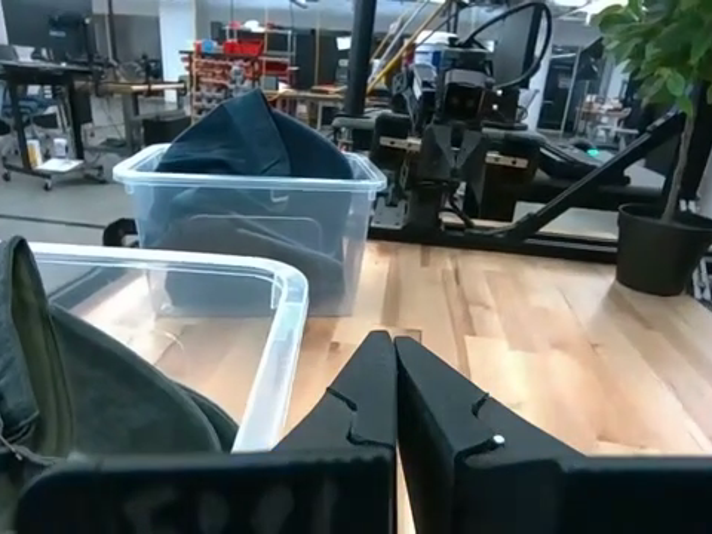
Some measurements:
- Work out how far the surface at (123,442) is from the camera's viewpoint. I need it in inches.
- 8.7 in
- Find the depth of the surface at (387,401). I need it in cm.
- 7.3 cm
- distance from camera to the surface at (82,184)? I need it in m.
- 3.650 m
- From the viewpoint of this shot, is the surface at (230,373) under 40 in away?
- yes
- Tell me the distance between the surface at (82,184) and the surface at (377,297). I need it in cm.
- 378.9 cm
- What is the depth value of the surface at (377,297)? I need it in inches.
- 22.9 in
